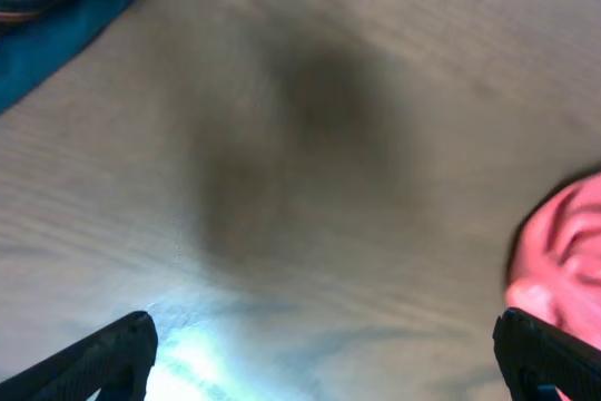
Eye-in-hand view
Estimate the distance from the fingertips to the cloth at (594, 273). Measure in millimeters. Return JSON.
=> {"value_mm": 285}
